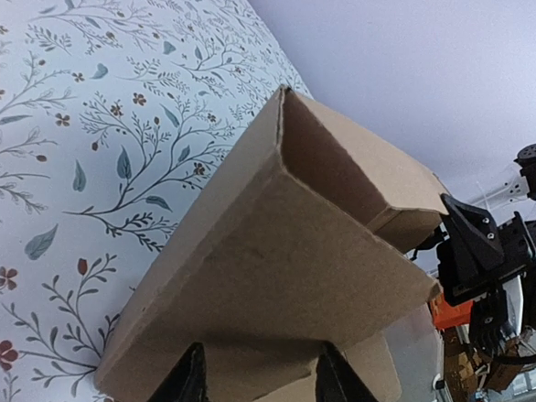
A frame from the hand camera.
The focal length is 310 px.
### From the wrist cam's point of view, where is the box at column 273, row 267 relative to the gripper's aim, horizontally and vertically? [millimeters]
3 mm to the right and 40 mm up to line up with the box at column 273, row 267.

